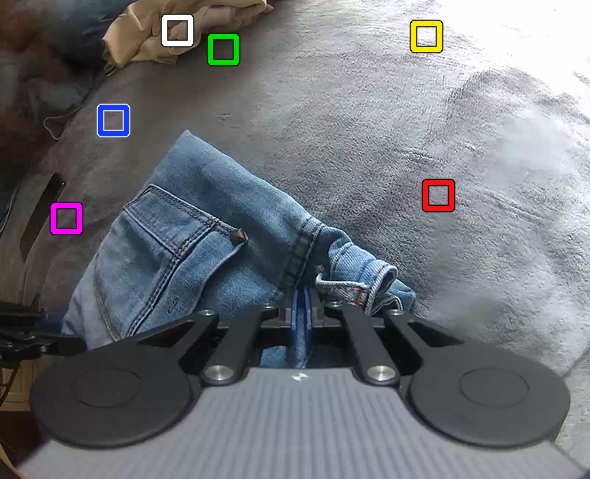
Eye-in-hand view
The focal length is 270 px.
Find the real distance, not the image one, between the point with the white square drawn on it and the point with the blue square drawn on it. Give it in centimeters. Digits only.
16.2

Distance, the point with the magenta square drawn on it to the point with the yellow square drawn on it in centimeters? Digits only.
50.7

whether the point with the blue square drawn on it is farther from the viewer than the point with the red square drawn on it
Yes

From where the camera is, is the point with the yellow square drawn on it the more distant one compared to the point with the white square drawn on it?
No

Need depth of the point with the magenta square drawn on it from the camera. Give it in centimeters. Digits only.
27.8

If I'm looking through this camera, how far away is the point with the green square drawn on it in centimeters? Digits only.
29.7

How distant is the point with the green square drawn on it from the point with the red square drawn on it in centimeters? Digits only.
31.9

